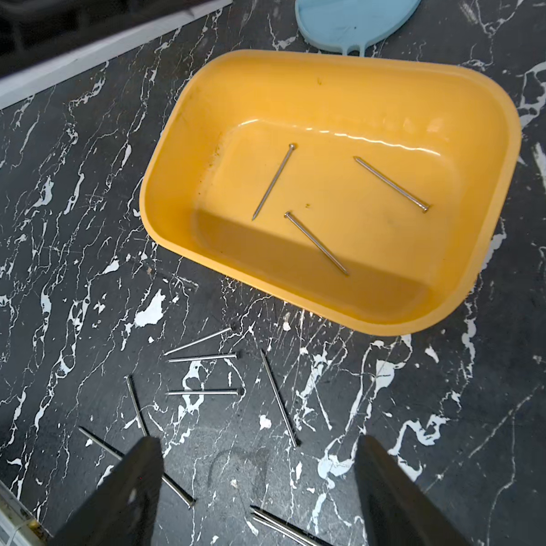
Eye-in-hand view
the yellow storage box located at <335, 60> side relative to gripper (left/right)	Right
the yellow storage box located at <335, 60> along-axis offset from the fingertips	19.9 centimetres
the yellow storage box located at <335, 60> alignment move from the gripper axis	Right 5.4 centimetres / up 11.9 centimetres
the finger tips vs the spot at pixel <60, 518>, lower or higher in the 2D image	Higher
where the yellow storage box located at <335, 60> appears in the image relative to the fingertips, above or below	Above
